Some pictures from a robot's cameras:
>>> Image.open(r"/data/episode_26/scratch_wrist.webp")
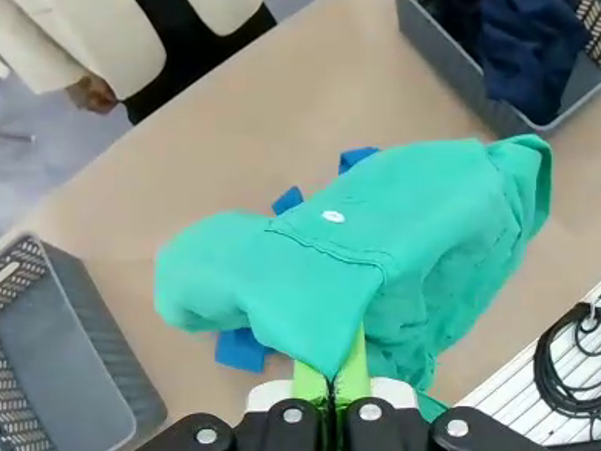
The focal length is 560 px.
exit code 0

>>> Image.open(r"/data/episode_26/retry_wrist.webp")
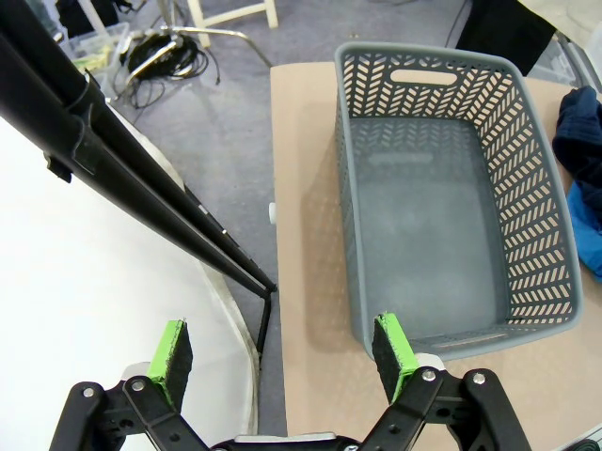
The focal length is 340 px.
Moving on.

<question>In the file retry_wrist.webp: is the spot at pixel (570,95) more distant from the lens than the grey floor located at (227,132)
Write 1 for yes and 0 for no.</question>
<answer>0</answer>
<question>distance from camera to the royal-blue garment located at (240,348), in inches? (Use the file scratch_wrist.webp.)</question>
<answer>From where the picture was taken, the royal-blue garment located at (240,348) is about 26.0 inches away.</answer>
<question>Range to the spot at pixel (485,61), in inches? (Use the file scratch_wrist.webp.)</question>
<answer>The spot at pixel (485,61) has a depth from the camera of 25.2 inches.</answer>
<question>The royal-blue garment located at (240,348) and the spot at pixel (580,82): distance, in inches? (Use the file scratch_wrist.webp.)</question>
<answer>The vector from the royal-blue garment located at (240,348) to the spot at pixel (580,82) has a length of 23.7 inches.</answer>
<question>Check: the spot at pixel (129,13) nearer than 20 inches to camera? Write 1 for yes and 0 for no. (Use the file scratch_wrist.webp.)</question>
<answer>0</answer>
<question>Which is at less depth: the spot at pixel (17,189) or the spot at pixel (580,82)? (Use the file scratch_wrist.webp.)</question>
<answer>Between the spot at pixel (580,82) and the spot at pixel (17,189), the nearer to the camera turns out to be the spot at pixel (580,82).</answer>
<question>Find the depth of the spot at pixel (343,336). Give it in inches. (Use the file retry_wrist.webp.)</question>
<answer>In camera coordinates, the spot at pixel (343,336) has a depth of 14.0 inches.</answer>
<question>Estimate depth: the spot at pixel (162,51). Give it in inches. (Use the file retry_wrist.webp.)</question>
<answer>The estimated depth of the spot at pixel (162,51) from the camera is 57.7 inches.</answer>
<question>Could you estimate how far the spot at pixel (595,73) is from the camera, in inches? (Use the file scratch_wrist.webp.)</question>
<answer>Relative to the camera, the spot at pixel (595,73) sits at a depth of 28.7 inches.</answer>
